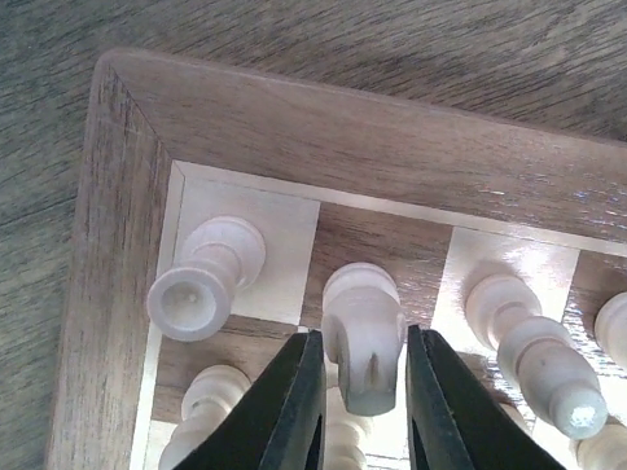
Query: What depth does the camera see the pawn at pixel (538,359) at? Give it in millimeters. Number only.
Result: 86
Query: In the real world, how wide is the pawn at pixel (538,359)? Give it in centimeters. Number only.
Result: 1.4
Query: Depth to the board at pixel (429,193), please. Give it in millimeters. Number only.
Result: 115
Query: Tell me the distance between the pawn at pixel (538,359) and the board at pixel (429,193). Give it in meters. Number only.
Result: 0.042
